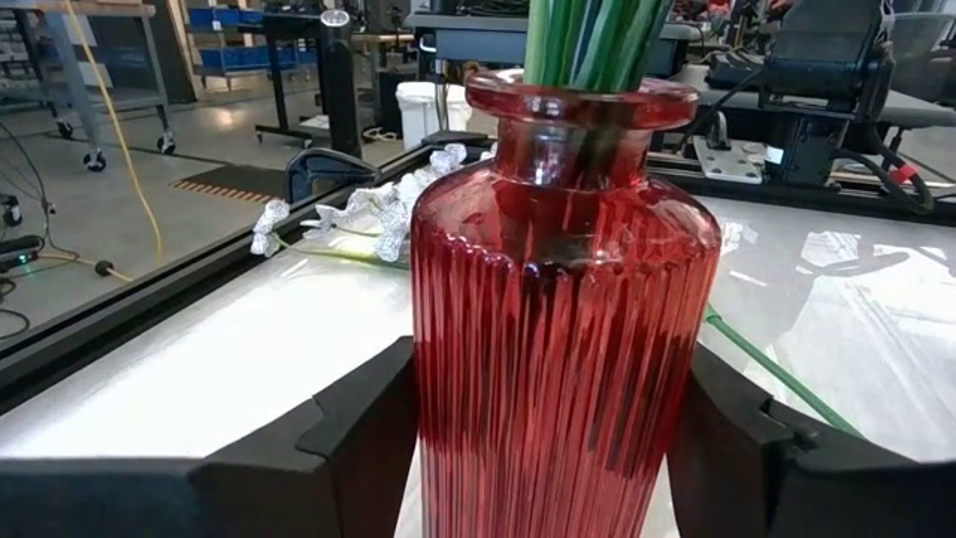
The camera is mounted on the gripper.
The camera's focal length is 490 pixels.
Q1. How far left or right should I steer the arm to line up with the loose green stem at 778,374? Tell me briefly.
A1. My estimate is 4.8 inches to the right.

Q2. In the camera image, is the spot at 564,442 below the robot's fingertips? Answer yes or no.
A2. Yes.

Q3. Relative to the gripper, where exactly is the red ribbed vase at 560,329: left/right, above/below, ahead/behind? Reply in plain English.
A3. 0.1 inches to the right, 0.9 inches up and 1.3 inches back from the fingertips.

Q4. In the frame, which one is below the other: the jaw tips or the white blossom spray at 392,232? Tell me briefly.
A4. The jaw tips appear below the white blossom spray at 392,232 in the frame.

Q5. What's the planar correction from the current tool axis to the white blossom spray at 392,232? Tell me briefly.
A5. It's 2.6 inches to the left and 0.9 inches down.

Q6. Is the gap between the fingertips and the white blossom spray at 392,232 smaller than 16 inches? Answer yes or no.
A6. yes

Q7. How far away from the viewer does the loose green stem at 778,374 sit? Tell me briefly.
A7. It's roughly 8.5 inches from the lens.

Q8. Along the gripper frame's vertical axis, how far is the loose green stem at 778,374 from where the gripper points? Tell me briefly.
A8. You need 2.4 inches down.

